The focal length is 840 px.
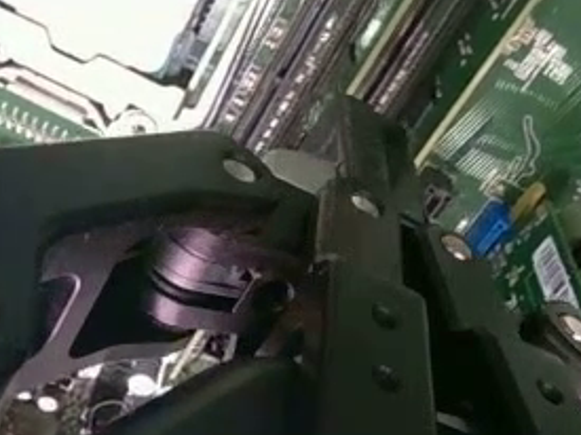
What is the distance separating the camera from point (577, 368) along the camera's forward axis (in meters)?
0.117

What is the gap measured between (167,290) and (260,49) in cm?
9.8

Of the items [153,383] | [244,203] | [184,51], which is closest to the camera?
[244,203]

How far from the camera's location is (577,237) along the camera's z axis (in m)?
0.184

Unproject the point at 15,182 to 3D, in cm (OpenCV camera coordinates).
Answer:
(-3.0, -0.4, 9.2)

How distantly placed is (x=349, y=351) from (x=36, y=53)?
5.45 inches

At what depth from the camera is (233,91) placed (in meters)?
0.205

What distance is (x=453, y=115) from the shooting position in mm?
172

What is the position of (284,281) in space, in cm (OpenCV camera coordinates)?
(-0.1, 0.9, 11.9)

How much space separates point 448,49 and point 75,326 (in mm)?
116

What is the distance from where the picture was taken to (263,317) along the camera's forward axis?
119 mm

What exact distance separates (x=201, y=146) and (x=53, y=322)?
0.033 metres

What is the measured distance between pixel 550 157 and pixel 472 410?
12.2 cm

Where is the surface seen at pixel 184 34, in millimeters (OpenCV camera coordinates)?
(-24, -42, 193)

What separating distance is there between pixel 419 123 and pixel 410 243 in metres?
0.059

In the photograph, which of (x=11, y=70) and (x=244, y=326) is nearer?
(x=244, y=326)

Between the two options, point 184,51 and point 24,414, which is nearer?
point 184,51

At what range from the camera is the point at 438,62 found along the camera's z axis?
0.623 feet

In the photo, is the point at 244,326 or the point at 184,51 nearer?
the point at 244,326

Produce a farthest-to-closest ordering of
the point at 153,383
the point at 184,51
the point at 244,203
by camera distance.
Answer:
the point at 153,383, the point at 184,51, the point at 244,203

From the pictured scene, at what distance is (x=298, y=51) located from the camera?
198 mm

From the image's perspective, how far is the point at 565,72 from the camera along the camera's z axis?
0.197m

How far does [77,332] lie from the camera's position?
103mm
